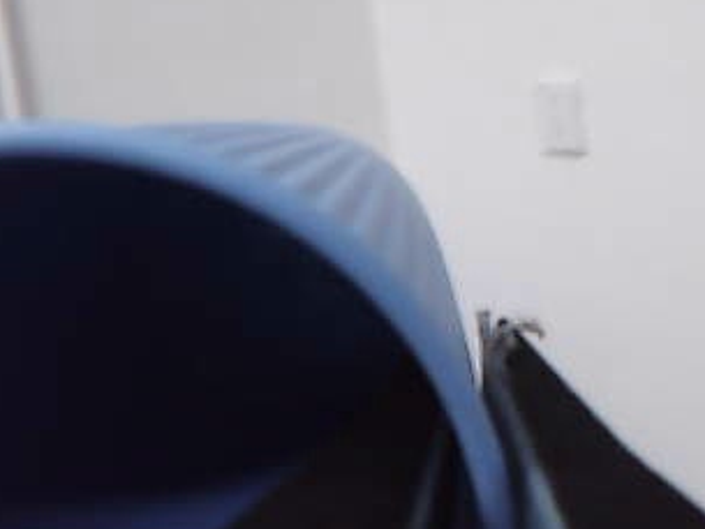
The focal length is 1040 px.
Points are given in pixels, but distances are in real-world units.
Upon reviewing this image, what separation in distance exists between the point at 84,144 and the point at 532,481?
0.169 ft

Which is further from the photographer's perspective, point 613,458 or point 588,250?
point 588,250

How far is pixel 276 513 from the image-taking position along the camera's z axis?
8.8 cm

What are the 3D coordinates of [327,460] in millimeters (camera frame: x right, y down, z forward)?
(-2, 17, 97)

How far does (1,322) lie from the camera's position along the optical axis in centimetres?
16.0

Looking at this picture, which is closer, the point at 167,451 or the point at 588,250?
the point at 167,451

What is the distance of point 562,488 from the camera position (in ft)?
0.296

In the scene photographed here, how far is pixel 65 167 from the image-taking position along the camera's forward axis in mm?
160

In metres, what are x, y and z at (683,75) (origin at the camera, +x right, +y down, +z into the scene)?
(0.320, -0.183, 0.972)

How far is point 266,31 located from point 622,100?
48.1 cm

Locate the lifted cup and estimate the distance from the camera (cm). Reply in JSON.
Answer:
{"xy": [72, 361], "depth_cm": 17.5}

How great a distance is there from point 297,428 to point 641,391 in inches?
40.08

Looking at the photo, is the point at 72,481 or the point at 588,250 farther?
the point at 588,250

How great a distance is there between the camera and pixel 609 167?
1094 mm

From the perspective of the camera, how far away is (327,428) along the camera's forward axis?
199 mm

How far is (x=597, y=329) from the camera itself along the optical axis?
118.1 centimetres

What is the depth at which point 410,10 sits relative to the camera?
1335mm

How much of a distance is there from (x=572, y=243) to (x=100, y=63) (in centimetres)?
58.4
